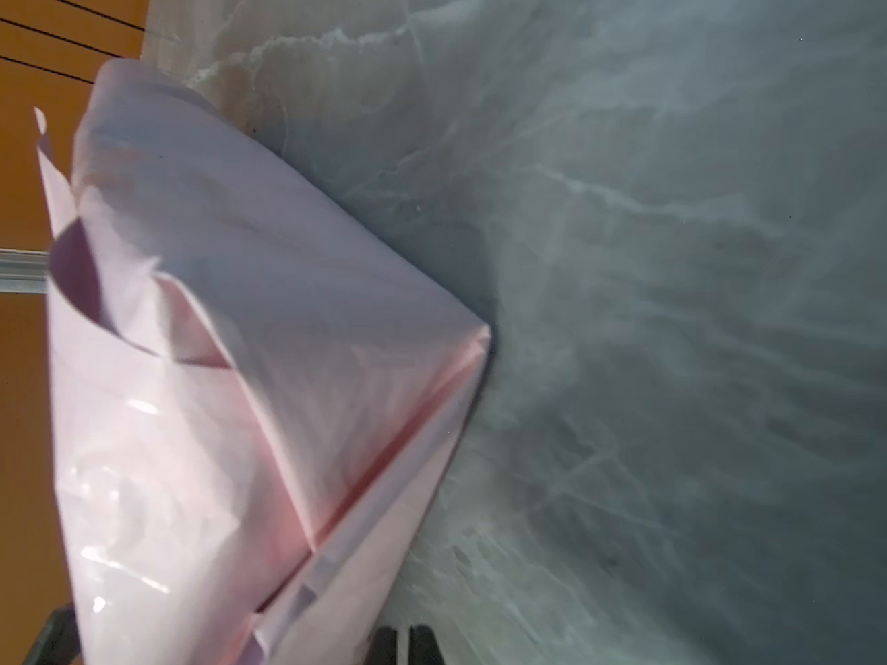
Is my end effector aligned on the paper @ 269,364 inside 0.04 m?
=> no
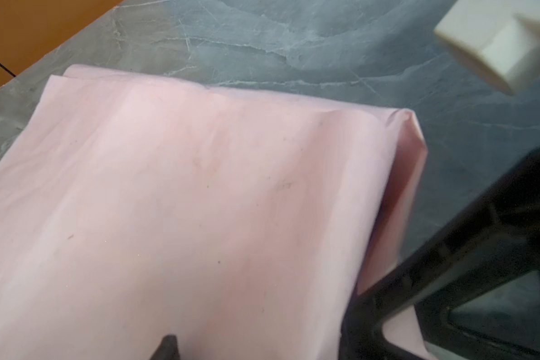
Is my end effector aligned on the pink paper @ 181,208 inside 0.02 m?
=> no
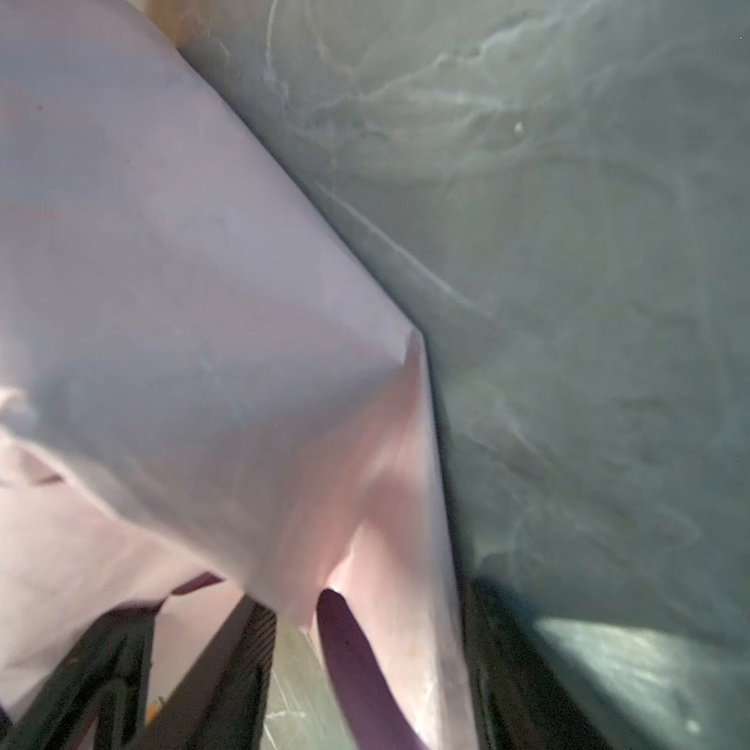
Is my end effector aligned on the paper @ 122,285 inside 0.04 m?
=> no
